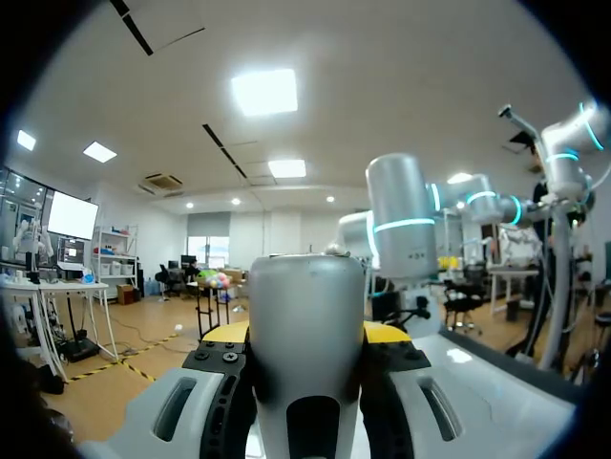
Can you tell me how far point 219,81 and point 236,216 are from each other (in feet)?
13.469

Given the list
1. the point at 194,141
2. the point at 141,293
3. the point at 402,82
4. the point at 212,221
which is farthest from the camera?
the point at 212,221

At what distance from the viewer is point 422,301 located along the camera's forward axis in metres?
0.232

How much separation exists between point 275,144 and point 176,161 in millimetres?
1712

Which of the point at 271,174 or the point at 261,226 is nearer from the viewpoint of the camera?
the point at 271,174

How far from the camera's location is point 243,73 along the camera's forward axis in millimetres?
1333

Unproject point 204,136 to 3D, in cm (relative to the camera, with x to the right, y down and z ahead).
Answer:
(-140.2, -133.2, 218.5)

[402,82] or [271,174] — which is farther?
[271,174]

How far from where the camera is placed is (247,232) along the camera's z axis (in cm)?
511.6

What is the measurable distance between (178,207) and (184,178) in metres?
1.737

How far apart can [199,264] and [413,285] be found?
562.4 cm

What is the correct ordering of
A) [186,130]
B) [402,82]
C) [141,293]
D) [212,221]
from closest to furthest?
[402,82]
[186,130]
[141,293]
[212,221]

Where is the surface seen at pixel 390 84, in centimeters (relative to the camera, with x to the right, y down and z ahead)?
(80.8, -152.3, 148.6)

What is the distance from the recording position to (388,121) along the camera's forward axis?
2.103 metres

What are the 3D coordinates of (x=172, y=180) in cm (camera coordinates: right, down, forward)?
(-276.6, -112.9, 325.8)

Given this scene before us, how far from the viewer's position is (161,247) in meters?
4.319

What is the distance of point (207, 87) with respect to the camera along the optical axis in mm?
1391

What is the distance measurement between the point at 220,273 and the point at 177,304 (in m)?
2.430

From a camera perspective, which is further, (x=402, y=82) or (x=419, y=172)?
(x=402, y=82)

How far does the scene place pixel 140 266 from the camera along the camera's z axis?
3587 mm

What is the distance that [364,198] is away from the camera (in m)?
4.785

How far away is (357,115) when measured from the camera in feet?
6.677

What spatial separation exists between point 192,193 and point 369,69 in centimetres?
426.4
